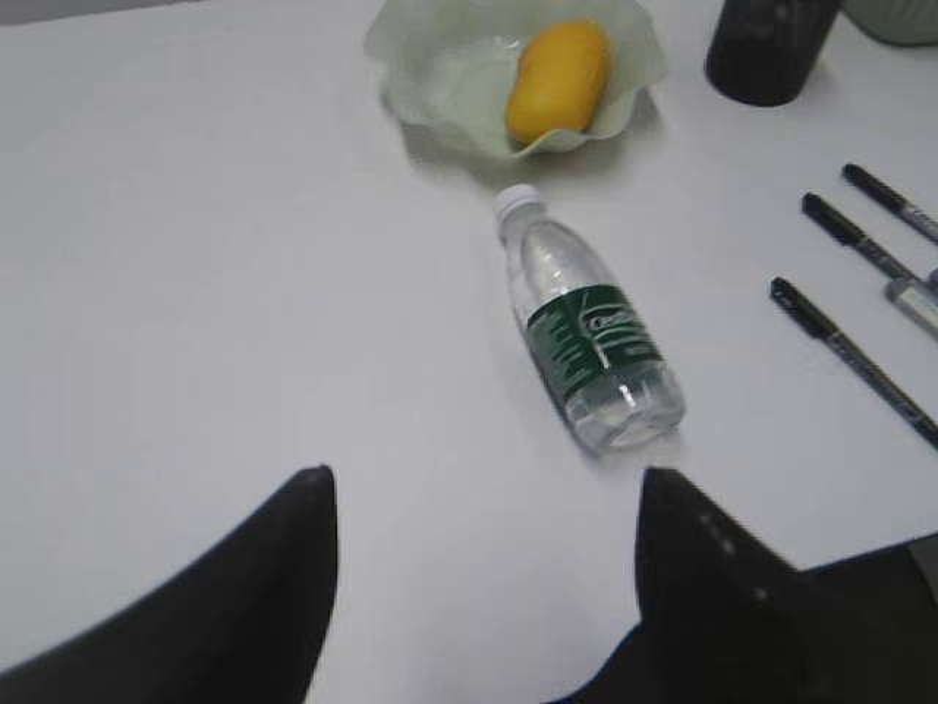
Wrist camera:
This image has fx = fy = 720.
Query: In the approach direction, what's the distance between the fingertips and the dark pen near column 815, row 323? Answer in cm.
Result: Roughly 31.2 cm.
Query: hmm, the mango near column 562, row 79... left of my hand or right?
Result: For the mango near column 562, row 79, it's right.
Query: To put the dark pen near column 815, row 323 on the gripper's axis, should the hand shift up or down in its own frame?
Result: Move the gripper down.
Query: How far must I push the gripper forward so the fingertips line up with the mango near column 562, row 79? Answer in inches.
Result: Close to 16.5 in.
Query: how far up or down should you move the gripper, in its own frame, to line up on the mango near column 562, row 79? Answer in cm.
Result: Shift 5.2 cm up.
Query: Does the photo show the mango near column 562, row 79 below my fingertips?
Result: No.
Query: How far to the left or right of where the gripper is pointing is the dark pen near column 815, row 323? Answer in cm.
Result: Around 20.6 cm to the right.
